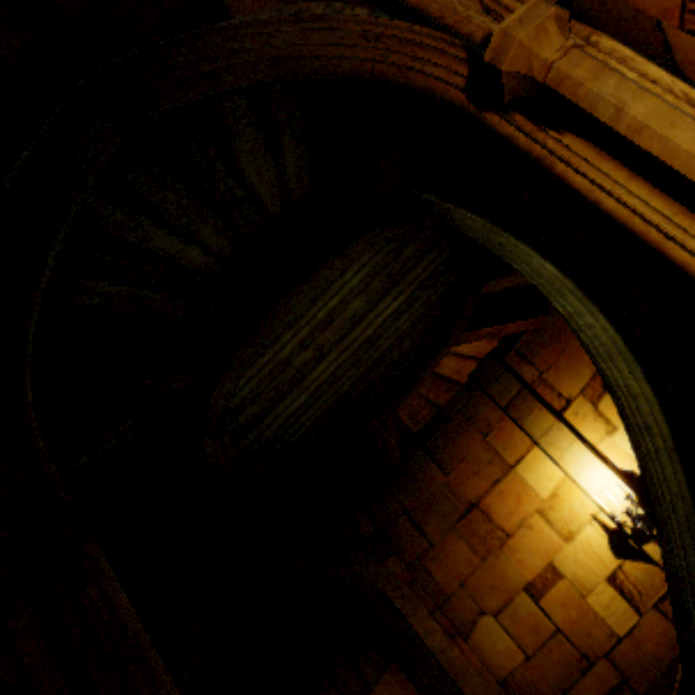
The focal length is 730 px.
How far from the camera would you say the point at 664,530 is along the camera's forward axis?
24.6ft

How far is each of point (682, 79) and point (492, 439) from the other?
904 cm

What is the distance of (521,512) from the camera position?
1093 cm

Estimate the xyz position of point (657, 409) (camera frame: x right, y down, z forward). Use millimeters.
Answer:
(3124, 596, 7256)

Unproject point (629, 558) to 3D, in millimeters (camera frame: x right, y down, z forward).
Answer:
(3915, 2851, 10193)

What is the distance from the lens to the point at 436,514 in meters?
11.2

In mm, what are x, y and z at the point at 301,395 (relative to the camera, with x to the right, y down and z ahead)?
(-456, 476, 7983)

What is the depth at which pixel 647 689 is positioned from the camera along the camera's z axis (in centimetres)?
972

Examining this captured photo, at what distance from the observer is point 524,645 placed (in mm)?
10255

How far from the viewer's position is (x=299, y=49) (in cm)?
381

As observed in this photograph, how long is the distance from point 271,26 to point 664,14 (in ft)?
6.84

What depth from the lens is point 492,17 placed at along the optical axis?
10.7 ft

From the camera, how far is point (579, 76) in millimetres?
2819

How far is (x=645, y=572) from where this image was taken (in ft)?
33.0
